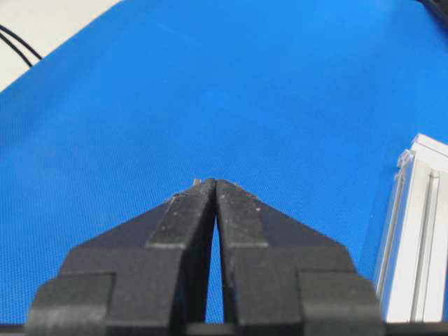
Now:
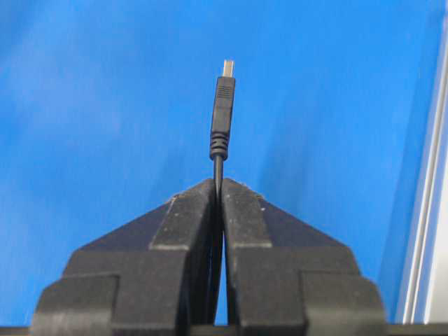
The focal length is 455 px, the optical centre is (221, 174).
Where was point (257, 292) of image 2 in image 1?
on the gripper
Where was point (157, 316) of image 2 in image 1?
on the gripper
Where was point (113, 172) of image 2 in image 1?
hidden
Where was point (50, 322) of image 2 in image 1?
on the gripper
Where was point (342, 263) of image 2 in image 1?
on the gripper
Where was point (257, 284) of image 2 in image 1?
on the gripper
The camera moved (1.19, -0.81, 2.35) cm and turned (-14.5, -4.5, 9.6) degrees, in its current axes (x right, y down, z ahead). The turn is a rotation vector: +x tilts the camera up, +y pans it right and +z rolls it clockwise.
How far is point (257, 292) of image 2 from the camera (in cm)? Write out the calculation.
In image 1: it moves with the camera, so can't triangulate
Estimated depth ≈ 7.0 cm
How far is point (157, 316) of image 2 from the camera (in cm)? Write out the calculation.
In image 1: it moves with the camera, so can't triangulate
Estimated depth ≈ 6.4 cm
